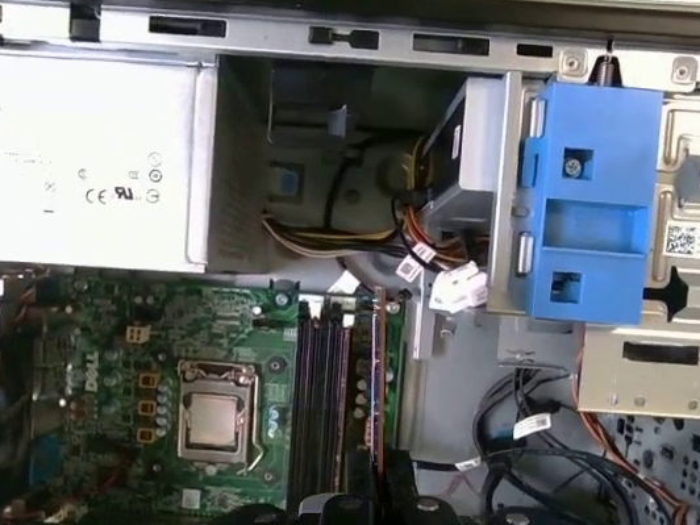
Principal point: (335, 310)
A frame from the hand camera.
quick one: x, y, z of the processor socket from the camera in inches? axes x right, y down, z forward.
(-3.1, 2.9, 13.4)
